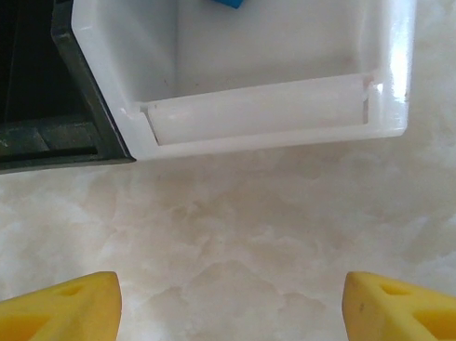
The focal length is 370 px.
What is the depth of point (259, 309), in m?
0.172
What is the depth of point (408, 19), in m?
0.120
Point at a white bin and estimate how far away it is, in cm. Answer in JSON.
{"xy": [305, 65], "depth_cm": 19.1}
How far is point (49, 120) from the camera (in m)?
0.175
